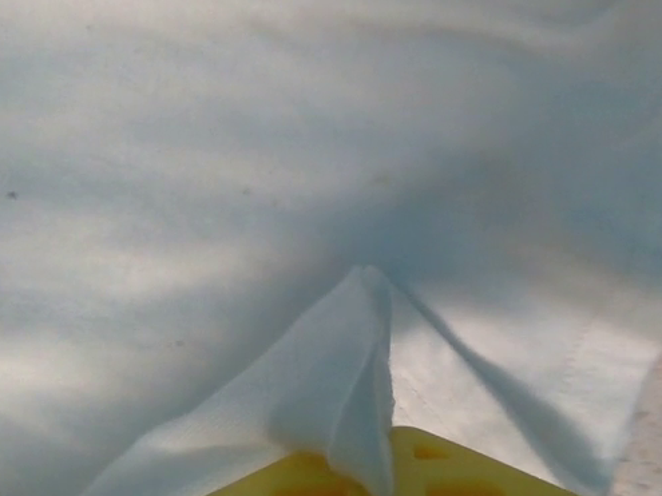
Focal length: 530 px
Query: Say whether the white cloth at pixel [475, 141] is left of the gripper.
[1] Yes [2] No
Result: 2
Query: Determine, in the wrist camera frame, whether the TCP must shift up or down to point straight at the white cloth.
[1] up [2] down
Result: 1
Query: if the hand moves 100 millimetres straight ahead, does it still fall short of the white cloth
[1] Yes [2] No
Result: 2
